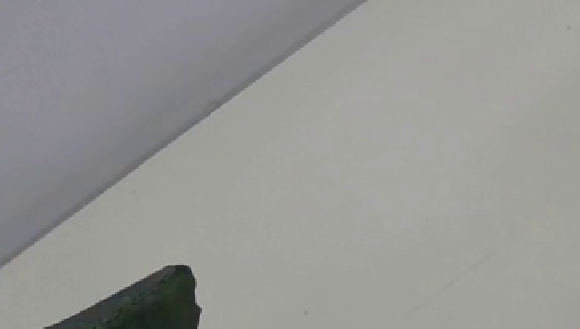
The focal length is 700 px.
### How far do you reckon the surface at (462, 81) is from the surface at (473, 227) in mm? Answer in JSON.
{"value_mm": 121}

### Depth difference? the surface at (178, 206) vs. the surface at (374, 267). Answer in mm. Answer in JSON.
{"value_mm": 115}

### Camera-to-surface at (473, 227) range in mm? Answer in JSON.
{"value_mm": 432}

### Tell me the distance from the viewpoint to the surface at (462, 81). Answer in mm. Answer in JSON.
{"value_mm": 498}

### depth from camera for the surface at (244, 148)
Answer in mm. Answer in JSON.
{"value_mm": 566}

